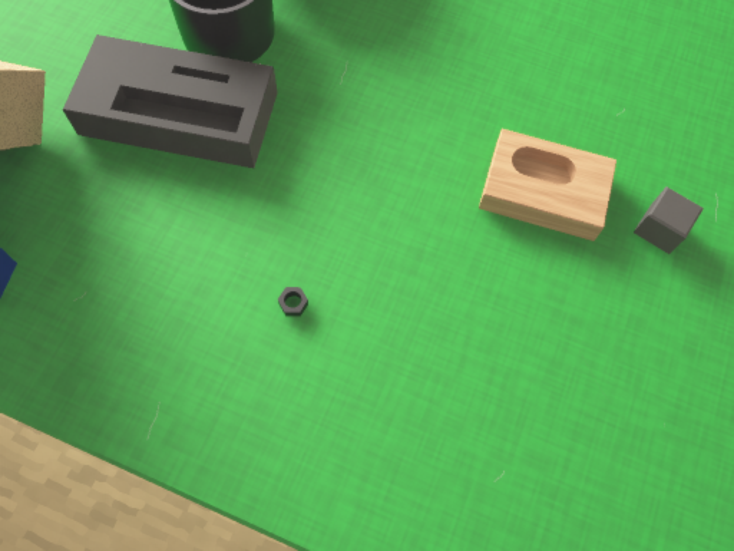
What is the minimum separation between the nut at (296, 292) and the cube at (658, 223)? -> approx. 17 cm
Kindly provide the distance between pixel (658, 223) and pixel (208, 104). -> approx. 24 cm
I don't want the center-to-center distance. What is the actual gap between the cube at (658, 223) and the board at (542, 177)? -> approx. 2 cm
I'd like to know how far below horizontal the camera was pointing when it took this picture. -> approx. 67°
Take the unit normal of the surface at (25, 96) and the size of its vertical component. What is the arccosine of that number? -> approx. 90°
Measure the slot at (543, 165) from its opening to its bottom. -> approx. 1 cm
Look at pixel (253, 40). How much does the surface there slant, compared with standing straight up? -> approx. 2°
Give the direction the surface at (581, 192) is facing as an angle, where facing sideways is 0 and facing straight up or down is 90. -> approx. 90°
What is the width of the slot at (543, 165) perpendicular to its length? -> approx. 2 cm
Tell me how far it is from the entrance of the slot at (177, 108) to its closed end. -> approx. 1 cm
